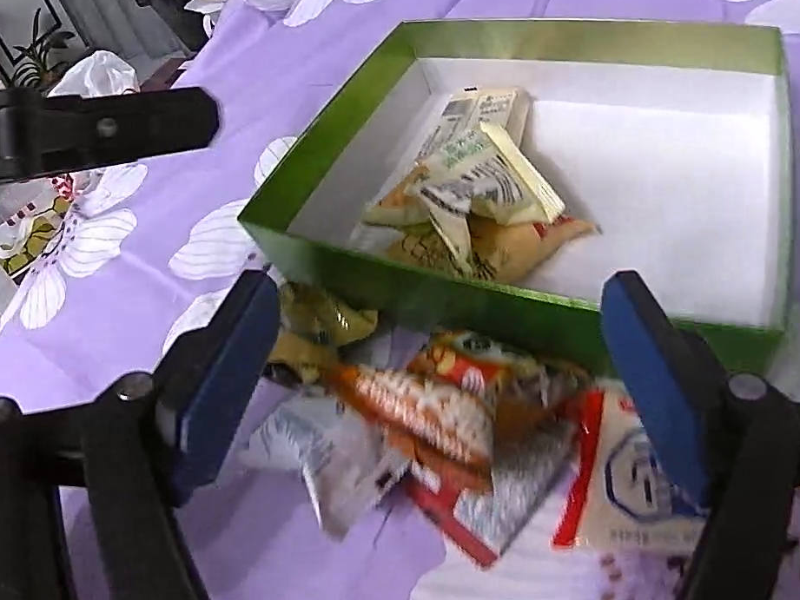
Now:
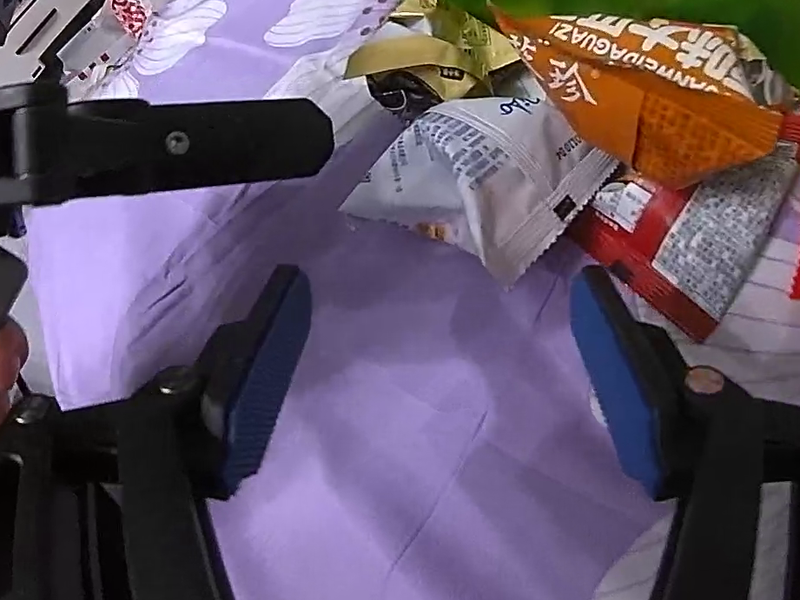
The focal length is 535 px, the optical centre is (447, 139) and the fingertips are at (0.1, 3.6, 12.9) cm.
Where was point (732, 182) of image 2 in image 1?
[510, 462]
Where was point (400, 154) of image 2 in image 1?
[267, 435]
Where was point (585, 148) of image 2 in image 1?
[393, 444]
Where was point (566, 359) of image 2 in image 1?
[394, 573]
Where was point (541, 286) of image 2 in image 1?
[375, 521]
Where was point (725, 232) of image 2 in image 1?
[503, 497]
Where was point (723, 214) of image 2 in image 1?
[501, 485]
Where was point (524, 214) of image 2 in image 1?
[352, 488]
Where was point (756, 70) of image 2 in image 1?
[534, 382]
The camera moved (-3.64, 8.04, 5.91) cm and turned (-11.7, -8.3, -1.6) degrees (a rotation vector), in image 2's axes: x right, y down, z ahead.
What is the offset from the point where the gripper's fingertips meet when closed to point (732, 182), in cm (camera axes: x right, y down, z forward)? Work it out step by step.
Match in image 1: (510, 462)
Lens distortion: too large to triangulate
Depth ≈ 14.7 cm
Right of the camera ≈ 8.8 cm
Down from the camera ≈ 1.3 cm
From the fingertips = (right, down, depth) - fingertips = (8.8, 1.3, 14.7) - (0.1, 3.6, 12.9) = (8.7, -2.3, 1.8) cm
Would the fingertips close on that exact spot? no
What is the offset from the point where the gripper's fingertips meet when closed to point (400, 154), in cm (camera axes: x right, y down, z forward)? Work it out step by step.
Match in image 1: (267, 435)
Lens distortion: too large to triangulate
Depth ≈ 17.6 cm
Right of the camera = (x - centre x) * depth / focal length = (400 - 447) * 17.6 / 535 = -1.5 cm
Down from the camera = (y - centre y) * depth / focal length = (154 - 139) * 17.6 / 535 = 0.5 cm
From the fingertips = (right, down, depth) - fingertips = (-1.5, 0.5, 17.6) - (0.1, 3.6, 12.9) = (-1.6, -3.1, 4.7) cm
Would the fingertips close on that exact spot? no
